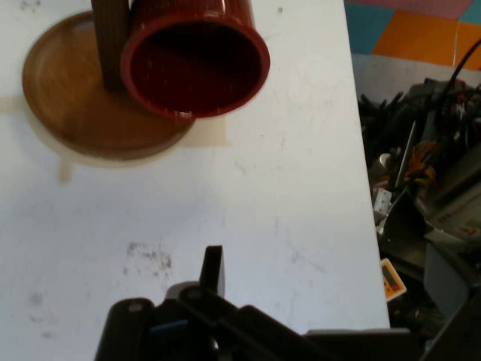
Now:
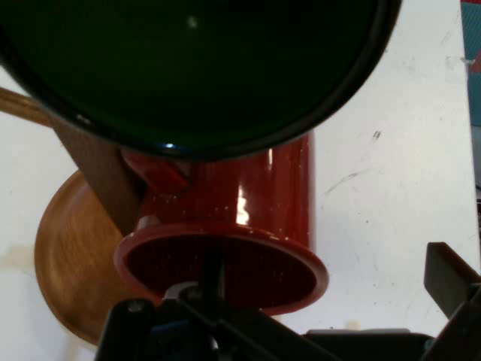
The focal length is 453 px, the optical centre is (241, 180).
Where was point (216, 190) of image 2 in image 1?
out of view
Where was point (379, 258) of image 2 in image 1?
[289, 92]
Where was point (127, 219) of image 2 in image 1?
[114, 44]
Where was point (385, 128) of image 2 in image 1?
[286, 5]
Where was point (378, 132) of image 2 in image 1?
[281, 8]
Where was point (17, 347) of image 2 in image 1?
[17, 167]
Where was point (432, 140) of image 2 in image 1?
[319, 13]
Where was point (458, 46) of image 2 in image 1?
out of view
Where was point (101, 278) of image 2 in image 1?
[84, 109]
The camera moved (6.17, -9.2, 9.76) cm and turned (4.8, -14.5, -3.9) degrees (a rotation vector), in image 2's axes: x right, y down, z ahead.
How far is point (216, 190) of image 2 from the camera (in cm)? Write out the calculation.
In image 1: out of view, so can't triangulate
Depth ≈ 18.7 cm
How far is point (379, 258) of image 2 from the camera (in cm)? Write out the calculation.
In image 1: (289, 92)
Lens distortion: small
Corrected for the turn = (289, 92) rotated by (-4.8, 14.5, 3.9) degrees = (414, 134)
Shift in y = 134 - 258 = -124 px
Pixels from centre = 134 - 180 = -46 px
Depth = (focal length * move down - pixels from centre * move ahead) / shift = (453 * (-9.2) - (-46) * 9.76) / (-124) = (-4167.6 - (-448.96)) / (-124) = -3718.64 / (-124) = 30.0 cm
